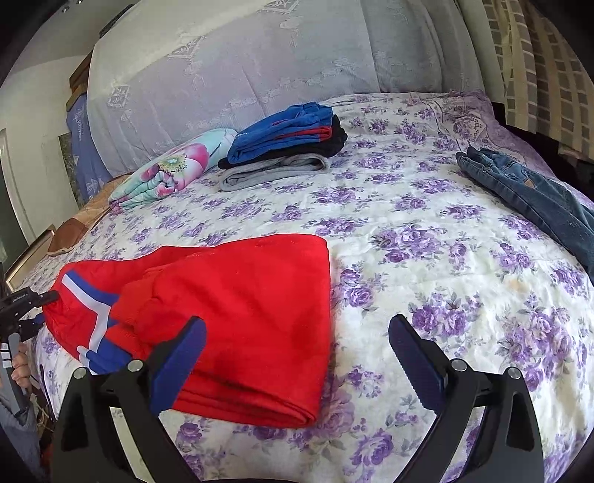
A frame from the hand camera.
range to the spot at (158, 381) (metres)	0.06
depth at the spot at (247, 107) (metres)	0.76
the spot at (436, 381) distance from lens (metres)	0.06
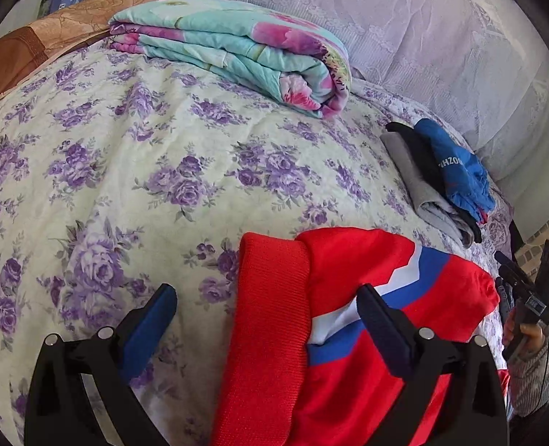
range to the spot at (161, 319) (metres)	0.08
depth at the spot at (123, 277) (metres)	0.09
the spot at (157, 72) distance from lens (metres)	0.20
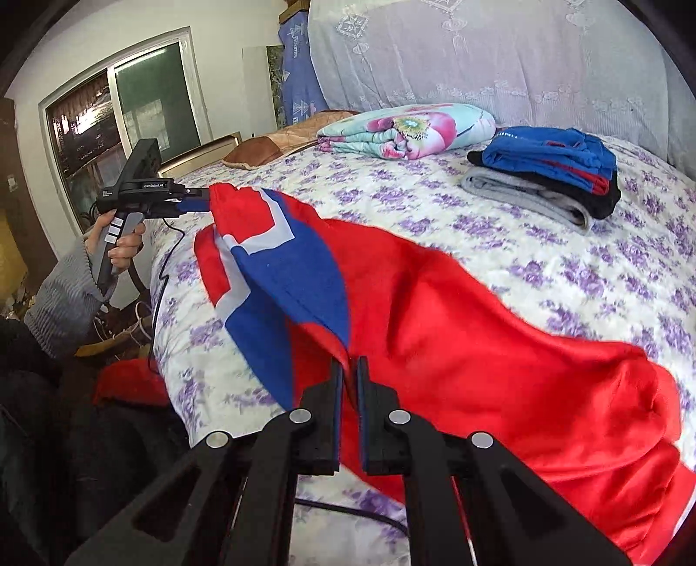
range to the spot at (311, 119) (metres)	0.95
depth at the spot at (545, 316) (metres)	0.19
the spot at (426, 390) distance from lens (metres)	0.15
